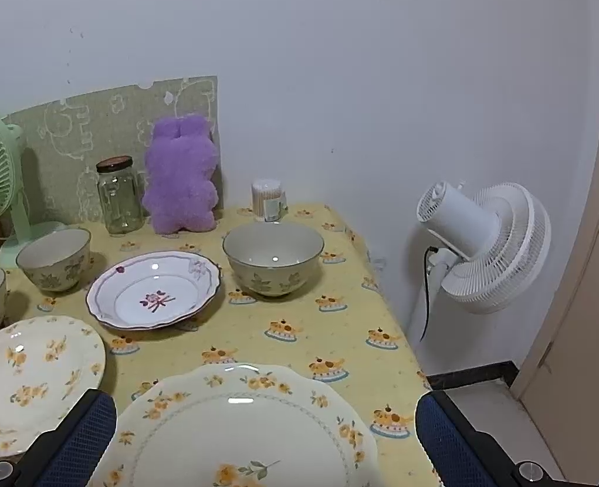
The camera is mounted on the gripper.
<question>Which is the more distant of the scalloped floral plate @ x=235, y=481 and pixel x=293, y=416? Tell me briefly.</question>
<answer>My answer is pixel x=293, y=416.</answer>
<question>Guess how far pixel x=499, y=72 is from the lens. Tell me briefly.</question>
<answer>Roughly 688 mm.</answer>
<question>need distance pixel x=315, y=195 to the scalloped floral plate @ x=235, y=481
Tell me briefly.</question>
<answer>It comes to 610 mm.</answer>
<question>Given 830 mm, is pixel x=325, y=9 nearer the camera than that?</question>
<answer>yes</answer>
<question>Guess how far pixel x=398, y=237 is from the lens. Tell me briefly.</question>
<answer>I'd say 842 mm.</answer>
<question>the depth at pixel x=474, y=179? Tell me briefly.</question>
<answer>Close to 804 mm.</answer>
